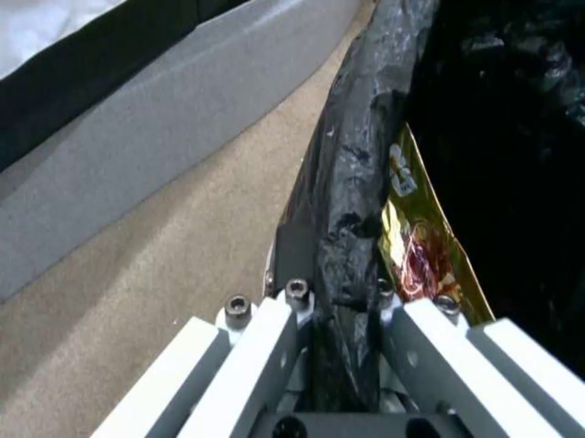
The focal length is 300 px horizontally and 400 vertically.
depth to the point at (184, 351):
3 inches
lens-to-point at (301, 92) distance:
29 inches
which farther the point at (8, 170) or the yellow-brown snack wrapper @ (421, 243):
the point at (8, 170)
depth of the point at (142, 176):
20 inches
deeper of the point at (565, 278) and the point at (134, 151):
the point at (134, 151)
